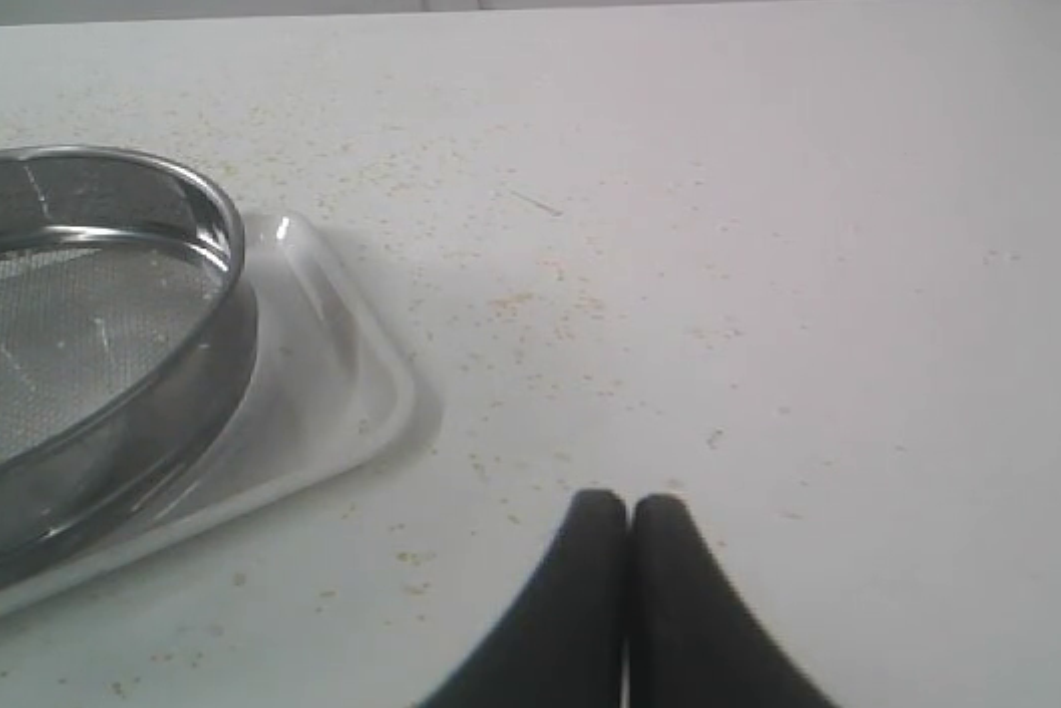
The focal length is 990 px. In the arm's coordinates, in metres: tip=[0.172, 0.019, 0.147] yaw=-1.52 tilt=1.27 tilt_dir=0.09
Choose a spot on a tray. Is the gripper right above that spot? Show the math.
Tray: at (329, 364)
Spot straight below the gripper: below the picture
Gap right in the picture ≈ -0.134 m
Gap up in the picture ≈ 0.221 m
Picture right, in the arm's axes = (cos(yaw), sin(yaw)) = (cos(-1.52), sin(-1.52)) = (0.051, -0.999)
Picture up, in the arm's axes = (-sin(yaw), cos(yaw)) = (0.999, 0.051)
Move = gap right × picture right + gap up × picture up = -0.134 × (0.051, -0.999) + 0.221 × (0.999, 0.051) = (0.214, 0.145) m
Goal = tip + move = (0.172, 0.019) + (0.214, 0.145) = (0.386, 0.164) m
Length of the move = √(0.214² + 0.145²) = 0.258 m
Lined up (within 0.02 m)? 0.258 ≥ 0.02, so no
